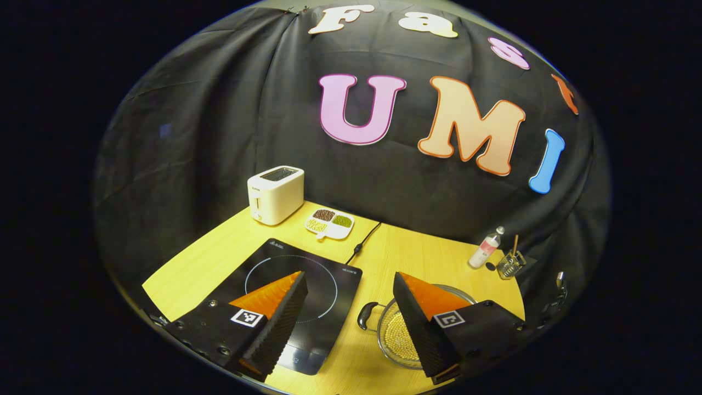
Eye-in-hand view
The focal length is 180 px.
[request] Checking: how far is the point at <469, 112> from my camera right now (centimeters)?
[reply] It's roughly 36.7cm from the lens.
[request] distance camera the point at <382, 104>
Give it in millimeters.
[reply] It's about 462mm away.
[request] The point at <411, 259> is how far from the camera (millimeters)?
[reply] I'd say 496mm.
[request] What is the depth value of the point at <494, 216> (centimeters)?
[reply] The depth is 49.4cm.
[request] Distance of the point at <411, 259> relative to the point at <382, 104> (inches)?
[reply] It comes to 21.9in.
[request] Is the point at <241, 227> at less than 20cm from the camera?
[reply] no
